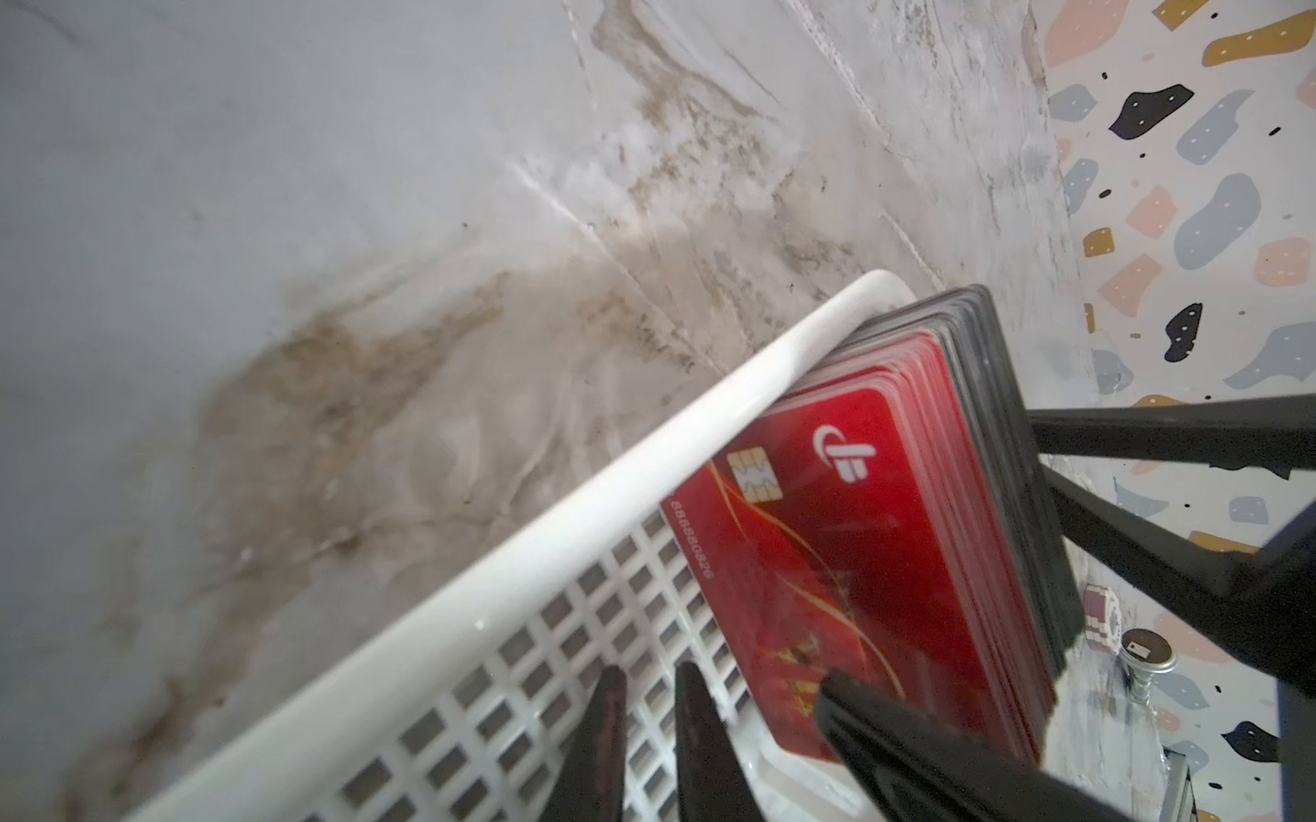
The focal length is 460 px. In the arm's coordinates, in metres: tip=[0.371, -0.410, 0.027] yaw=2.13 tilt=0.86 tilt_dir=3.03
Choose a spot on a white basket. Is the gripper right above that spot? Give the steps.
White basket: at (499, 563)
Spot straight below the gripper: (632, 679)
Offset right in the picture ≈ -0.043 m
Offset up in the picture ≈ 0.028 m
Picture right, in the arm's axes = (cos(yaw), sin(yaw)) = (cos(2.13), sin(2.13)) = (-0.531, 0.848)
Picture up, in the arm's axes = (-sin(yaw), cos(yaw)) = (-0.848, -0.531)
Move = offset right · picture right + offset up · picture up = -0.043 · (-0.531, 0.848) + 0.028 · (-0.848, -0.531) = (-0.001, -0.051) m
New position = tip + move = (0.371, -0.410) + (-0.001, -0.051) = (0.370, -0.461) m
Distance to move = √((-0.001)² + (-0.051)²) = 0.051 m
Lined up (within 0.02 m)? 0.051 ≥ 0.02, so no
